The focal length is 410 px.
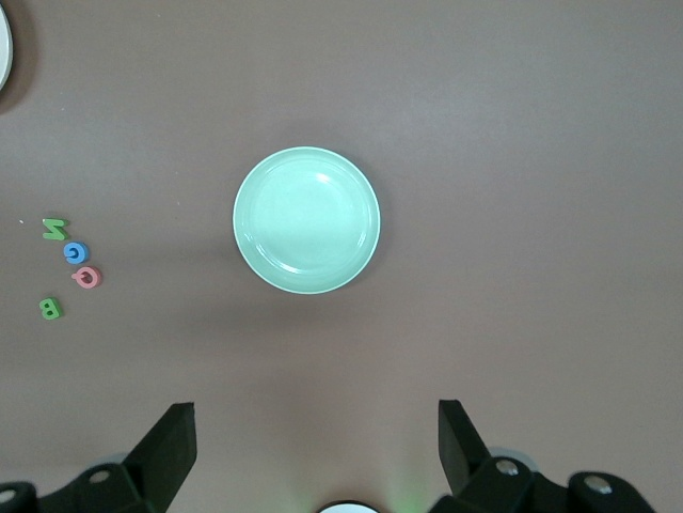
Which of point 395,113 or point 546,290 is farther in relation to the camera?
point 546,290

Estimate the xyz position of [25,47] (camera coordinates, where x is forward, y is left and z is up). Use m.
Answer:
(0.549, 0.427, 0.281)

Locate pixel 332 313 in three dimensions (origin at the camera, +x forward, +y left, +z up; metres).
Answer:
(0.605, 0.017, -0.081)

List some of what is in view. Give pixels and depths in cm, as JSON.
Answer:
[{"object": "pale green plate", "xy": [306, 221], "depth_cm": 57.5}]

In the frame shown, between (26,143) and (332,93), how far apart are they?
0.435m

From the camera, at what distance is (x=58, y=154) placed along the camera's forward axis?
0.574 metres

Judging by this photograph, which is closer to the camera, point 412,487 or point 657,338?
point 657,338

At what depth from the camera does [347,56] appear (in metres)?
0.534

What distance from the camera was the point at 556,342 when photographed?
59.9cm

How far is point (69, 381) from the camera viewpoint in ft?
2.121

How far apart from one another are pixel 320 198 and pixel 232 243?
0.143m

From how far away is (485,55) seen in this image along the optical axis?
0.526 meters

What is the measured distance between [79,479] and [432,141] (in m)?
0.528

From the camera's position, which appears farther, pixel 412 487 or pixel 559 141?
pixel 412 487

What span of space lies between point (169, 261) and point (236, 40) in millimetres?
317

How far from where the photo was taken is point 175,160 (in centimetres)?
57.0

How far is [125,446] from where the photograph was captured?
667 millimetres

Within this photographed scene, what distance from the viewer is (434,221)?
571 millimetres
